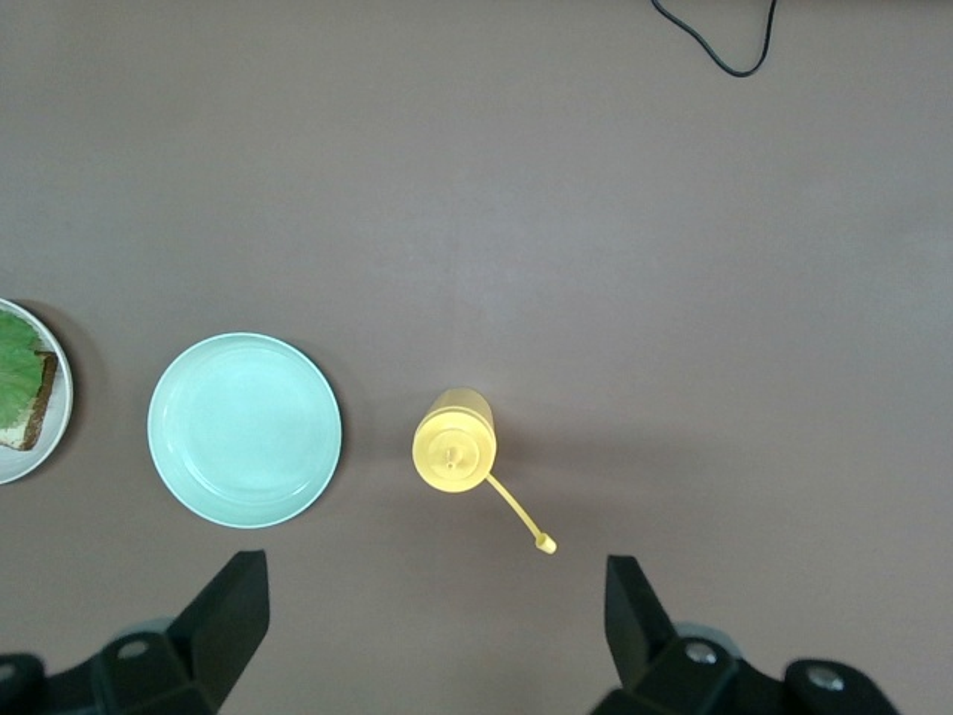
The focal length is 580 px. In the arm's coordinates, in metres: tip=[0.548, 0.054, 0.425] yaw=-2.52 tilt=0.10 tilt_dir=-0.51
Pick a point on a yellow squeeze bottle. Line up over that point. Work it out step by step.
Yellow squeeze bottle: at (454, 440)
Going straight down, the gripper lands at: (477, 430)
Gap right in the image ≈ -0.016 m
Gap up in the image ≈ -0.007 m
Image right, in the arm's axes = (cos(yaw), sin(yaw)) = (cos(-2.52), sin(-2.52)) = (-0.813, -0.582)
Image up, in the arm's axes = (-sin(yaw), cos(yaw)) = (0.582, -0.813)
Move = gap right * image right + gap up * image up = -0.016 * (-0.813, -0.582) + (-0.007) * (0.582, -0.813) = (0.009, 0.015) m
Target = tip + move = (0.548, 0.054) + (0.009, 0.015) = (0.557, 0.069) m
Distance to move = sqrt(0.009^2 + 0.015^2) = 0.017 m
Lined up already (within 0.02 m)? 0.017 < 0.02, so yes
